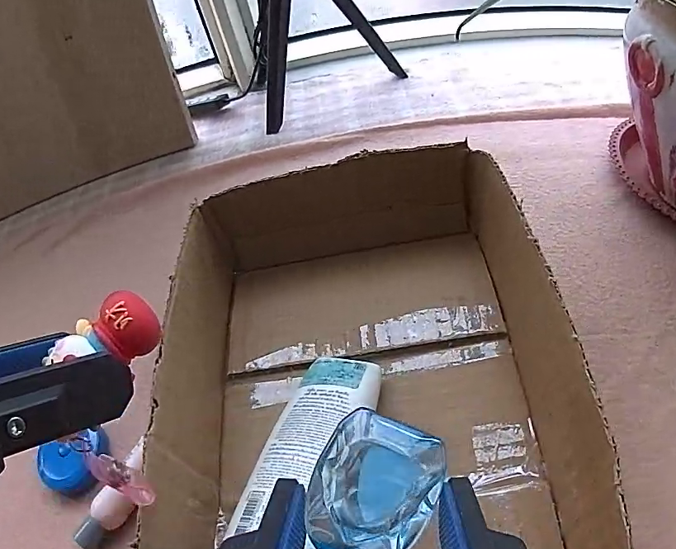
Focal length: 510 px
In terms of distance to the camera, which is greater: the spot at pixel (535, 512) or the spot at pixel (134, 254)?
The spot at pixel (134, 254).
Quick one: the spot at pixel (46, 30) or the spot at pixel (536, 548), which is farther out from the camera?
The spot at pixel (46, 30).
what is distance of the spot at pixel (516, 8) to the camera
About 530 mm.
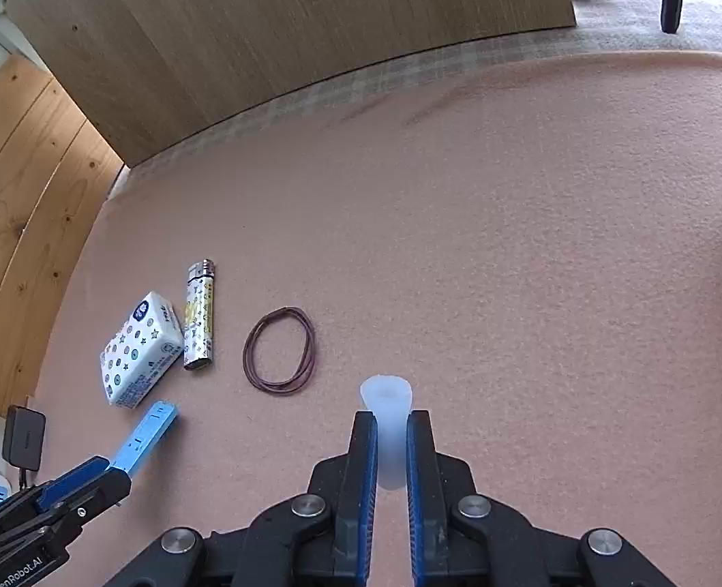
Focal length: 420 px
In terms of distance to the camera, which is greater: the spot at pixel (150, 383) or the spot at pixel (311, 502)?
The spot at pixel (150, 383).
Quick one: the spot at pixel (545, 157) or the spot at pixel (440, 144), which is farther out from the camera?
The spot at pixel (440, 144).
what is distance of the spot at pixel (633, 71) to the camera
About 211 mm.
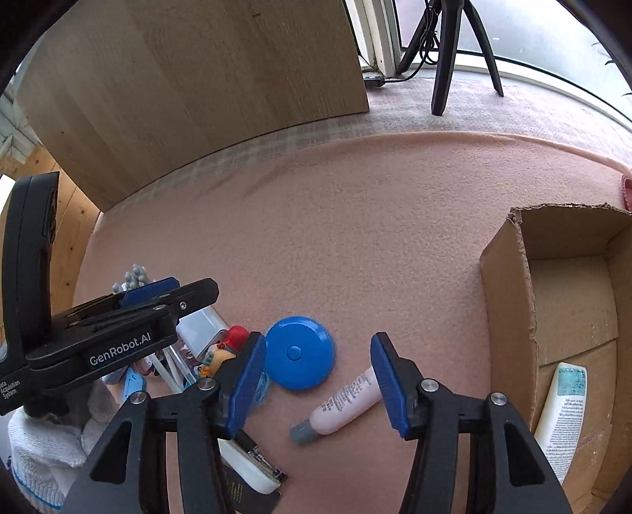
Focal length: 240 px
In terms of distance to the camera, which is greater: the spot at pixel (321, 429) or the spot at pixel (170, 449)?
The spot at pixel (170, 449).
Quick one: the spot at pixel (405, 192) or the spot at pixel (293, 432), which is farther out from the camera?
The spot at pixel (405, 192).
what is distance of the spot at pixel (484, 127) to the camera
About 184 mm.
